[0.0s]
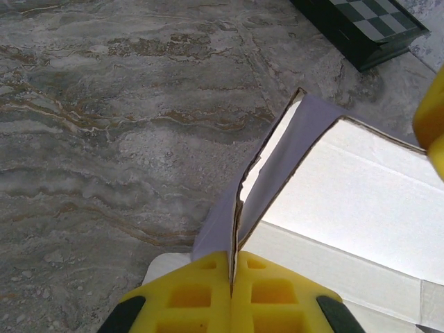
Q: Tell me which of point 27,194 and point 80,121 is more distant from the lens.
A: Point 80,121
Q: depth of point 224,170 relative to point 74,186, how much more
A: 0.048 m
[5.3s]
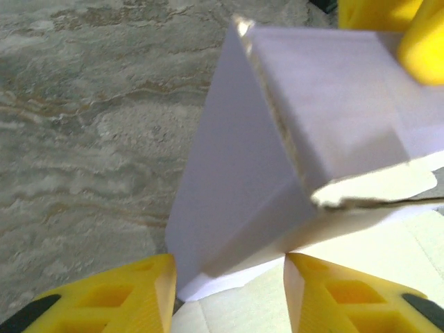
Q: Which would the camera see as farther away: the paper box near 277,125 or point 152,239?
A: Point 152,239
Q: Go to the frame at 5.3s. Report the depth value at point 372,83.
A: 0.063 m
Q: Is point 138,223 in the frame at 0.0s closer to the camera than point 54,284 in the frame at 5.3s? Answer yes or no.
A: No
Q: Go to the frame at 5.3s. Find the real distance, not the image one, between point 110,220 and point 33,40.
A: 0.164 m
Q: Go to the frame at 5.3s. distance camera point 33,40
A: 0.213 m
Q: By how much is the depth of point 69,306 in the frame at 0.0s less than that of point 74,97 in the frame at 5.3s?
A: 0.036 m
